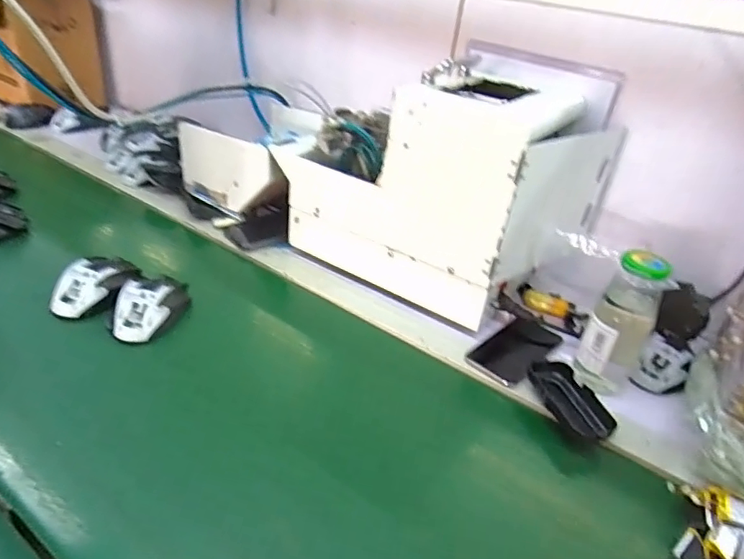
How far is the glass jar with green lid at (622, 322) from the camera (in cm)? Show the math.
Opposite edges: (652, 252), (591, 389)
Actual size ≈ 16.6 cm
Size in pixels = √((652 − 591)² + (389 − 252)²) = 150 px
Focal length ≈ 520 px
Depth = focal length × actual size ÷ size in pixels = 520 × 16.6 ÷ 150 = 57.5 cm
